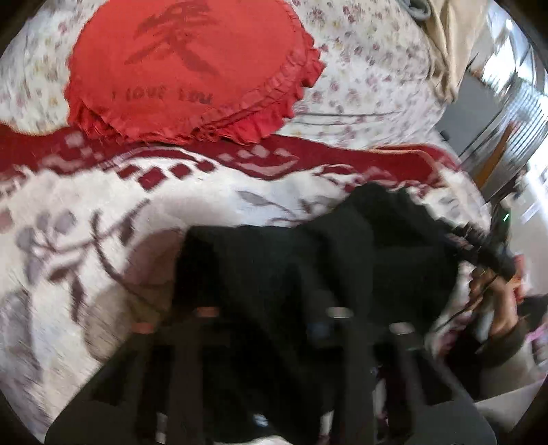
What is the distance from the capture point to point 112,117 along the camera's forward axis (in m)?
0.189

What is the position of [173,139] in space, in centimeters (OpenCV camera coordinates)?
(-12.4, -10.8, 23.2)

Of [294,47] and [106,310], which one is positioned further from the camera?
[294,47]

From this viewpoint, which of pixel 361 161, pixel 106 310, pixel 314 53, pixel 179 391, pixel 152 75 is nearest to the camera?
pixel 179 391

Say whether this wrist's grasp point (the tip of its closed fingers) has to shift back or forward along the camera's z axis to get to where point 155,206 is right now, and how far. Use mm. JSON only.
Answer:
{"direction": "forward", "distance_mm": 40}

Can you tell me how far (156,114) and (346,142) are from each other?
0.449 metres

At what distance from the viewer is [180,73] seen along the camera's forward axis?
0.193 meters

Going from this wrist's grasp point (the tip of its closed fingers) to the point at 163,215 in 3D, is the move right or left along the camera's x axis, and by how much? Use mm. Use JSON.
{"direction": "left", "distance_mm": 95}

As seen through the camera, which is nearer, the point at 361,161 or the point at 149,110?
the point at 149,110

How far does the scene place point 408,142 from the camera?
55.9cm

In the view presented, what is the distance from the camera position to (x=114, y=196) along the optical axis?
15.8 cm

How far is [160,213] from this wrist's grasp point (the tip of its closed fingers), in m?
0.114

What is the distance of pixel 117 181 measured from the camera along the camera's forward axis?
6.59 inches

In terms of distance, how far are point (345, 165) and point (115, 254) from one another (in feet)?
1.184

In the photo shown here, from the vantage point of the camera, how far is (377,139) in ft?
1.718

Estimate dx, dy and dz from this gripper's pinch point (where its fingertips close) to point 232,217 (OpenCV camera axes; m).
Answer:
(-0.037, -0.041, 0.065)

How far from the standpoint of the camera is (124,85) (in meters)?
0.169

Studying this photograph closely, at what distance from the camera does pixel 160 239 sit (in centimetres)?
15.6

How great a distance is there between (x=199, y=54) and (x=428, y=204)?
57.3 cm

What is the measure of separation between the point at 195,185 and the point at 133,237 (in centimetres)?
8.3

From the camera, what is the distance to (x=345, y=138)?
487mm

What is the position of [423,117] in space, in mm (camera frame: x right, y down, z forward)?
(583, -409, 571)

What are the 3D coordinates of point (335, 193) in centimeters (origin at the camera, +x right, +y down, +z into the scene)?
(9.1, -4.3, 28.8)

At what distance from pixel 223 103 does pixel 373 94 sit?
0.453 meters

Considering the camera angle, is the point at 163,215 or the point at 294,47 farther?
the point at 294,47

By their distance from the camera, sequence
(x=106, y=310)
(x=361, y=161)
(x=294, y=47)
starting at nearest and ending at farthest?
(x=106, y=310)
(x=294, y=47)
(x=361, y=161)

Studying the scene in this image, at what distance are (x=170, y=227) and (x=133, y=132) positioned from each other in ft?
0.499
